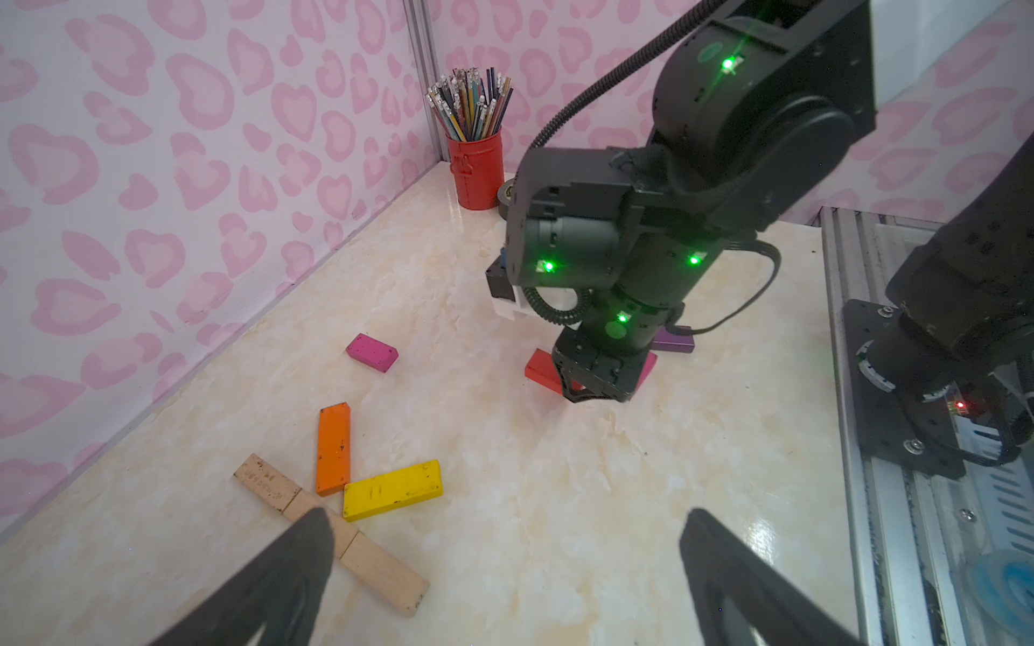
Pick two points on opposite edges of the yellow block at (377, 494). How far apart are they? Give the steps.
Real size ≈ 9.2 cm
Edges: (343, 504), (441, 477)
Size in the image = √((441 - 343)² + (504 - 477)²) = 102 px
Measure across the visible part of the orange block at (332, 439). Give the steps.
Real size ≈ 8.7 cm
Edges: (332, 493), (333, 406)
Size in the image = √((333 - 332)² + (493 - 406)²) = 87 px
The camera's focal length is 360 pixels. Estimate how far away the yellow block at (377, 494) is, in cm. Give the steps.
Distance from the camera = focal length × real size / size in the image = 360 × 9.2 / 102 = 32.5 cm
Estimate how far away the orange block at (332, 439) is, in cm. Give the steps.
Distance from the camera = focal length × real size / size in the image = 360 × 8.7 / 87 = 36.0 cm
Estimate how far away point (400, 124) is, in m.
0.704
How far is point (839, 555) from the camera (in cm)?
29.3
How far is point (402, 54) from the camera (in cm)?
66.5
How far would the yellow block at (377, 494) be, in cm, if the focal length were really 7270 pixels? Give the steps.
Distance from the camera = focal length × real size / size in the image = 7270 × 9.2 / 102 = 655.7 cm
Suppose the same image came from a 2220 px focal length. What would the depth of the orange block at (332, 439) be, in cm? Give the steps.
Distance from the camera = focal length × real size / size in the image = 2220 × 8.7 / 87 = 222.0 cm
